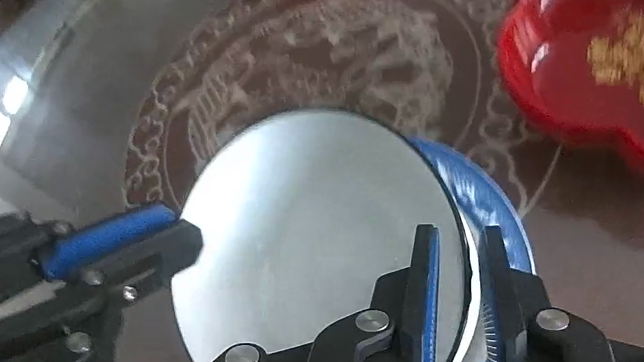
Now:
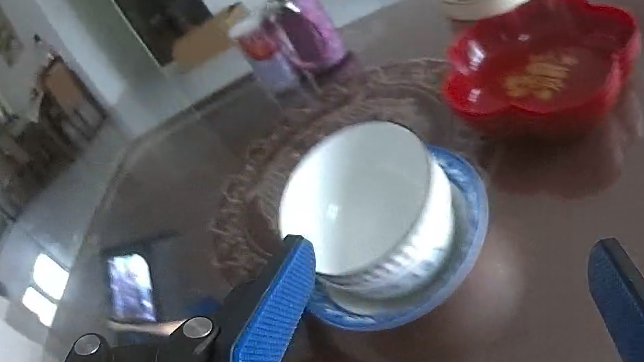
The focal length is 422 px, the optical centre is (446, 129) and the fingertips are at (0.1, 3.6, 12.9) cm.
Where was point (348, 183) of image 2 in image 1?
[298, 196]
